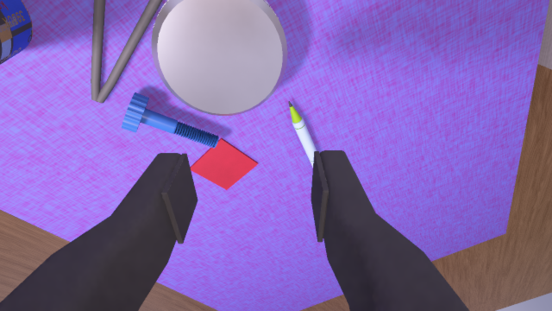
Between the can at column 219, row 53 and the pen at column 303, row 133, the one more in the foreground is the can.
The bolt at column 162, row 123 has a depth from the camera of 0.209m.
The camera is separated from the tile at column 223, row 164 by 0.268m.
